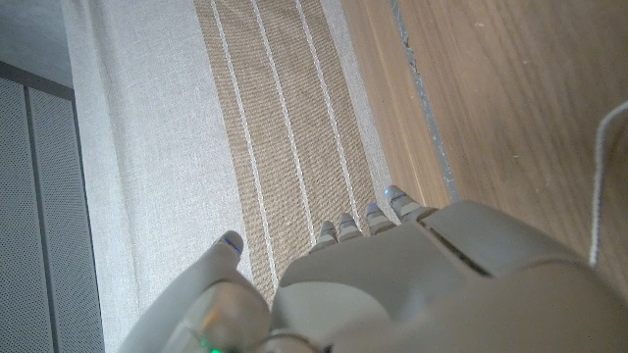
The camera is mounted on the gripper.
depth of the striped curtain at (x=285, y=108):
21.5 in
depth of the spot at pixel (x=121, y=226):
23.5 in
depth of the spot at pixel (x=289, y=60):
21.8 in
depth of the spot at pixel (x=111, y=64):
25.3 in
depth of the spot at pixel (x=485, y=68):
5.8 in
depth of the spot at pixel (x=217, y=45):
23.2 in
